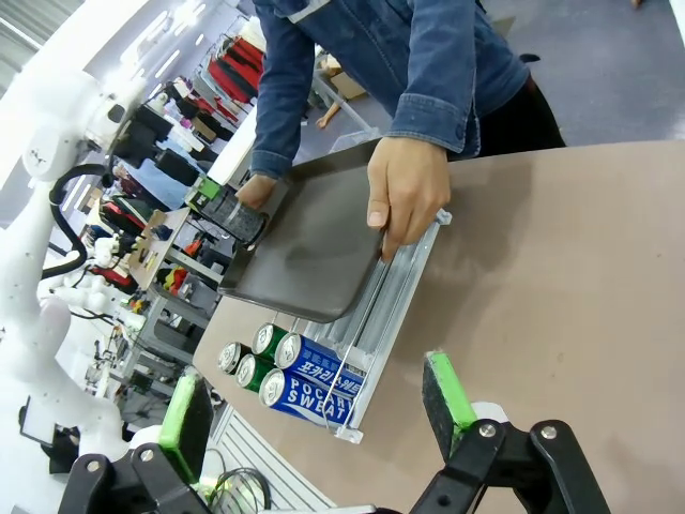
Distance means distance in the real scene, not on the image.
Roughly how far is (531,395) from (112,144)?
24.25 inches

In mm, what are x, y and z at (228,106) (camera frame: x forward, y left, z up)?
(4164, 1332, 1841)

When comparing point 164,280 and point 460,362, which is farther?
point 164,280

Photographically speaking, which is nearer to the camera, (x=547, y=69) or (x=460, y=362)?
(x=460, y=362)

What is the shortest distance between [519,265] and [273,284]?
1.234 ft

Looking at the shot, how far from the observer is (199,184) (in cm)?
53.6

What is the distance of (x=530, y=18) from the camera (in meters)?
2.24

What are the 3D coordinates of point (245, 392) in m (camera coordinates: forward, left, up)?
(0.777, 0.205, -0.268)

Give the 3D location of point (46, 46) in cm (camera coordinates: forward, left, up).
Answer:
(277.9, 314.6, 231.7)

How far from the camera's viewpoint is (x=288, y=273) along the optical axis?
2.002ft

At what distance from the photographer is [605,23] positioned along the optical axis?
1.66 metres

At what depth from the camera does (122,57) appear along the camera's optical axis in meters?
3.51

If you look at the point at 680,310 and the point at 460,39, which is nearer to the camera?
the point at 680,310

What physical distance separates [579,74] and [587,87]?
0.446 ft

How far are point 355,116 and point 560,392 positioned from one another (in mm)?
2611

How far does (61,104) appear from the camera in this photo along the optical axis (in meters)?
0.41

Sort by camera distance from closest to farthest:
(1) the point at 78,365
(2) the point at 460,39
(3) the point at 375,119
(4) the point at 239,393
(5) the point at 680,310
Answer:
(5) the point at 680,310, (2) the point at 460,39, (4) the point at 239,393, (1) the point at 78,365, (3) the point at 375,119

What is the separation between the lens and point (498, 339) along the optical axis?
1.450 ft

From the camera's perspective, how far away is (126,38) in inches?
135.64

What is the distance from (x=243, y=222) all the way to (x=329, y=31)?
370 millimetres

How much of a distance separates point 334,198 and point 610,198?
42.3 cm

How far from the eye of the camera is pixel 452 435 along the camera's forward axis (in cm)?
10.0

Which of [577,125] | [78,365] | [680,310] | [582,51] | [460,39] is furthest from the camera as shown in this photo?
[78,365]
